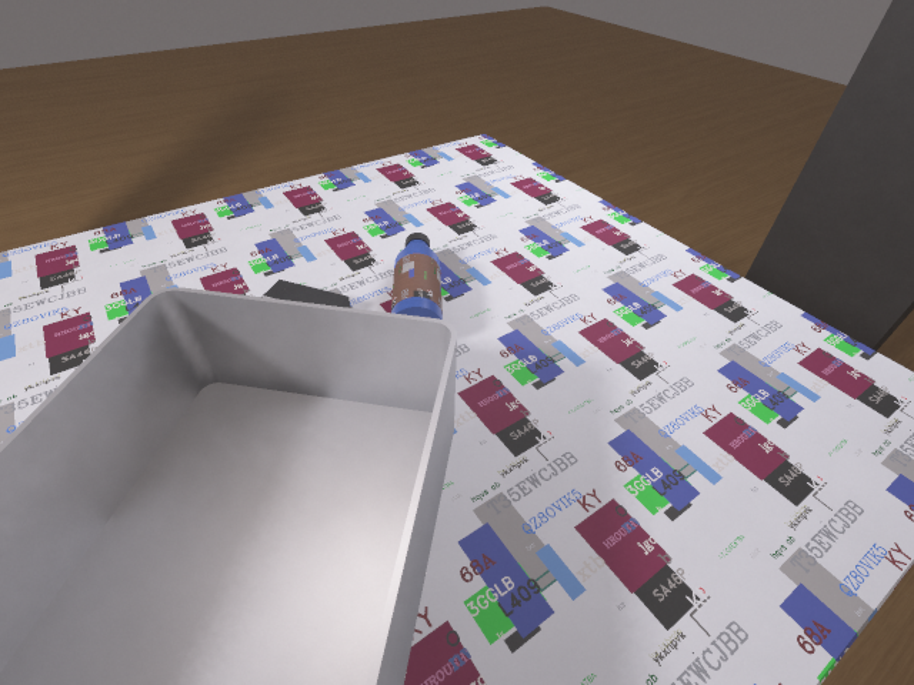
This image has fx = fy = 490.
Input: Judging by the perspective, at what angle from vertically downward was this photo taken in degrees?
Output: 46
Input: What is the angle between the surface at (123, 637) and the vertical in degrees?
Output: 90
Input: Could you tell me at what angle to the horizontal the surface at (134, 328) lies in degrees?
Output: 89
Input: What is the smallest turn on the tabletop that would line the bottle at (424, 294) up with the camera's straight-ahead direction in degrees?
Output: 4
